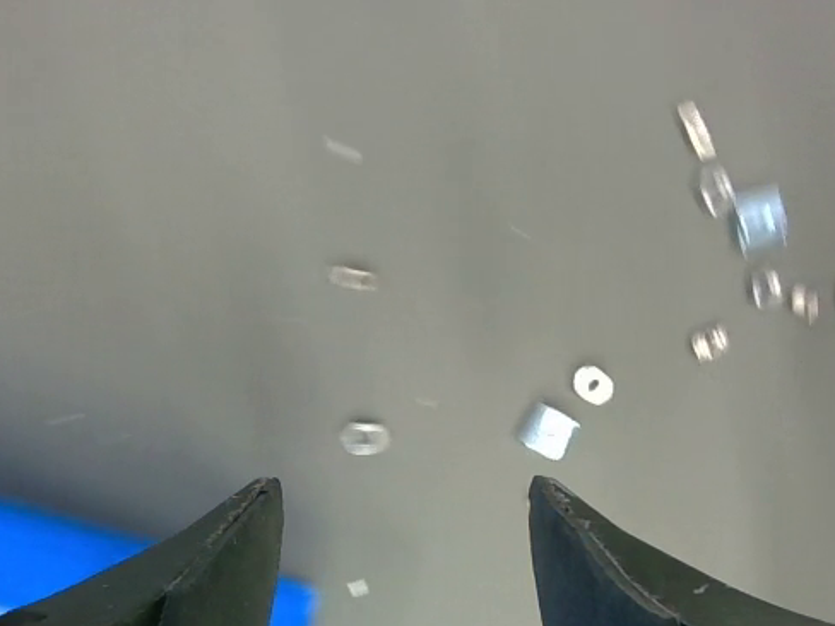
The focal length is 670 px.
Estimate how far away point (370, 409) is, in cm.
28.3
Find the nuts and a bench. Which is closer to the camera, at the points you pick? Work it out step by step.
Nuts: pixel (594, 383), depth: about 29.0 cm
Bench: pixel (187, 168), depth: about 25.7 cm
Compare the depths: 25.7 < 29.0
Answer: bench
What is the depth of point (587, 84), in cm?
26.4
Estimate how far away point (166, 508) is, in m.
0.284
